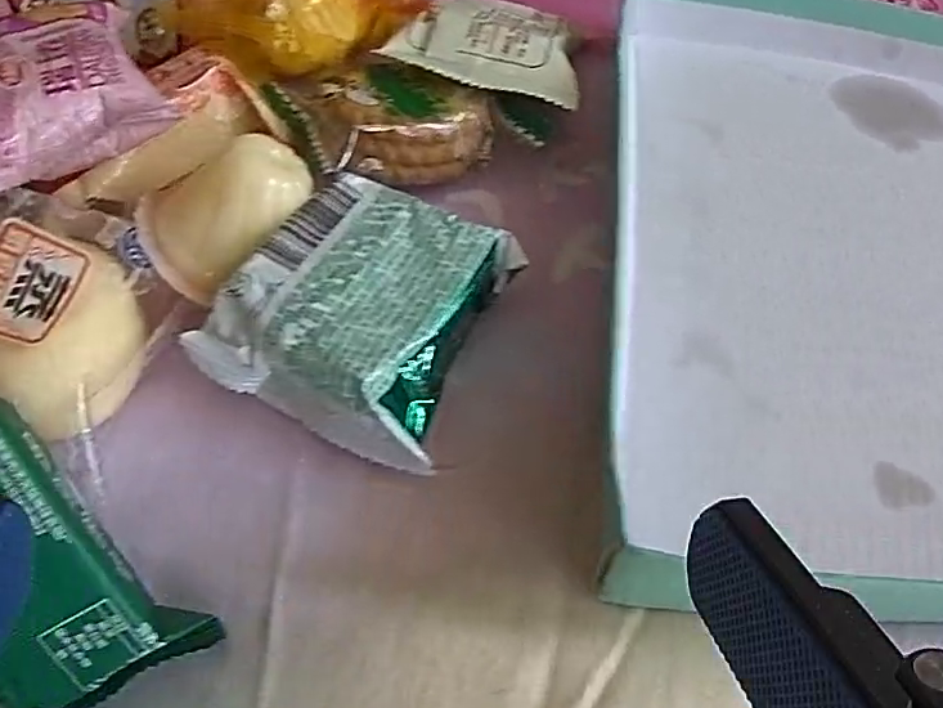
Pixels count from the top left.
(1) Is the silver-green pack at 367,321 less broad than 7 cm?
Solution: yes
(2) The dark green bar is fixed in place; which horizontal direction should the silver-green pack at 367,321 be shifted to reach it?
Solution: left
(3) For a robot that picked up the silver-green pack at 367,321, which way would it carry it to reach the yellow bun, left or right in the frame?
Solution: left
